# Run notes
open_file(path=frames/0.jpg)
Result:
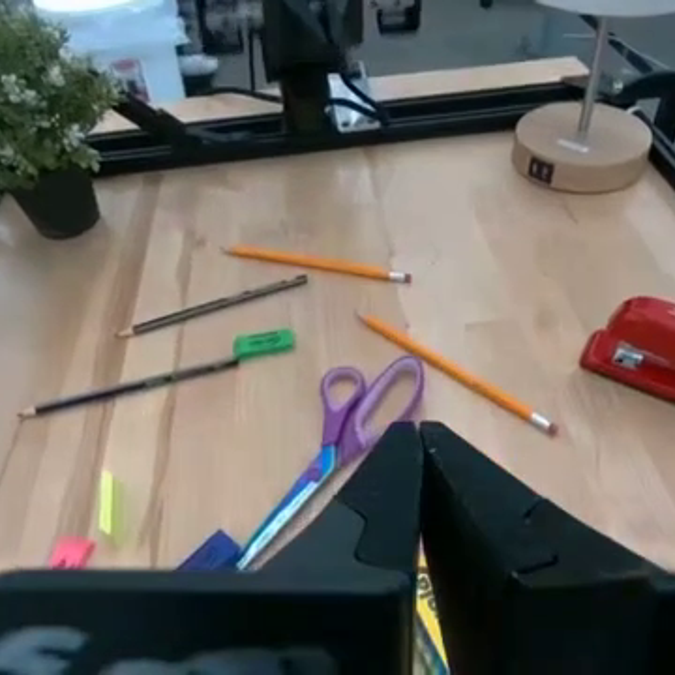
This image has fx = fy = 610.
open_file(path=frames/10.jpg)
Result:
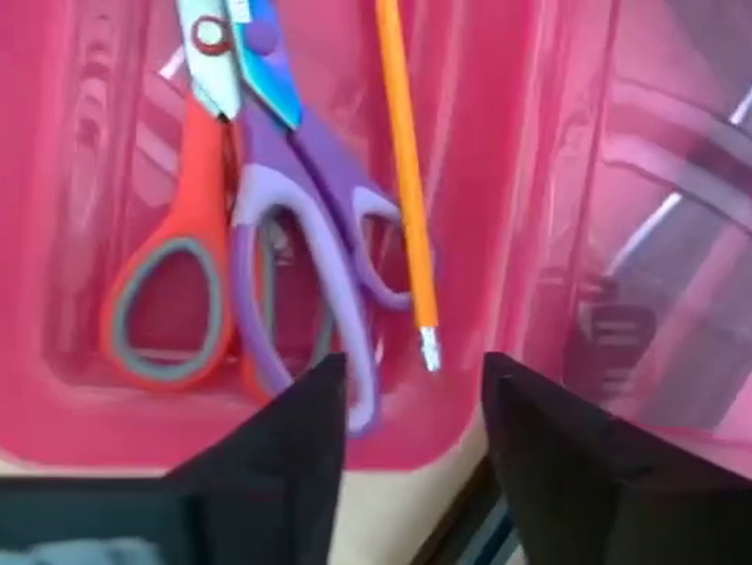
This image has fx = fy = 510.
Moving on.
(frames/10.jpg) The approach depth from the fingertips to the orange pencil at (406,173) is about 7.7 centimetres.
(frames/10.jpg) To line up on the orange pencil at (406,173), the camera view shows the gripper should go up.
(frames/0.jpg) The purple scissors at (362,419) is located 33.4 centimetres from the end effector's fingertips.
